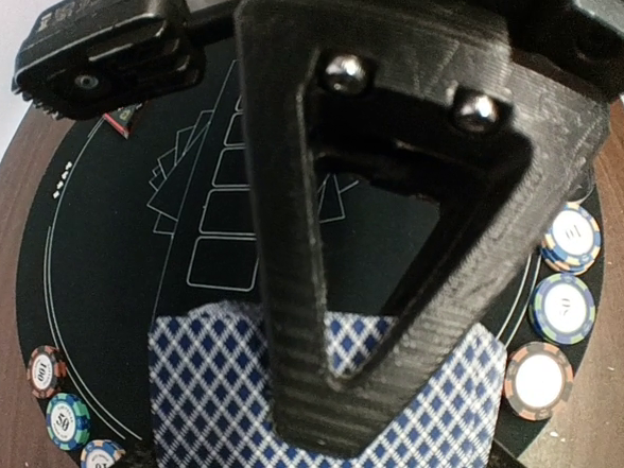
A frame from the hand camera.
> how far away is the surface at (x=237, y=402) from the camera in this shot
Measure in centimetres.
As far as I can tell, the surface at (x=237, y=402) is 5.7 cm from the camera.
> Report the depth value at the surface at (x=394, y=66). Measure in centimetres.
From the lens, the surface at (x=394, y=66) is about 4.7 cm away.
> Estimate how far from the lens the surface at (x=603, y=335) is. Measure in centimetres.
Relative to the camera, the surface at (x=603, y=335) sits at a depth of 15.2 cm.
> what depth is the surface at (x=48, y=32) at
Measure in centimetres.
The depth of the surface at (x=48, y=32) is 6.4 cm.
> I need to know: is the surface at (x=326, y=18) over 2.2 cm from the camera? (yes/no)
yes
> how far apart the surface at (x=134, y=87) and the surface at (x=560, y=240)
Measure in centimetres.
The surface at (x=134, y=87) and the surface at (x=560, y=240) are 21.2 cm apart.
